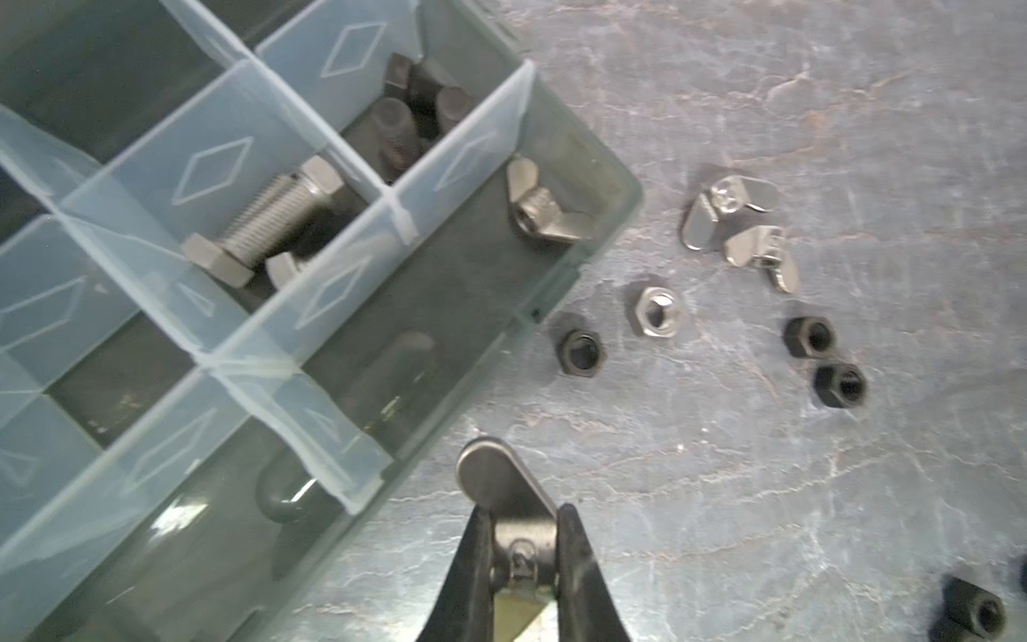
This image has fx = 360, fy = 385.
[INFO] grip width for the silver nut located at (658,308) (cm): 2.4
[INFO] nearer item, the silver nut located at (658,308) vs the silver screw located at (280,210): silver screw
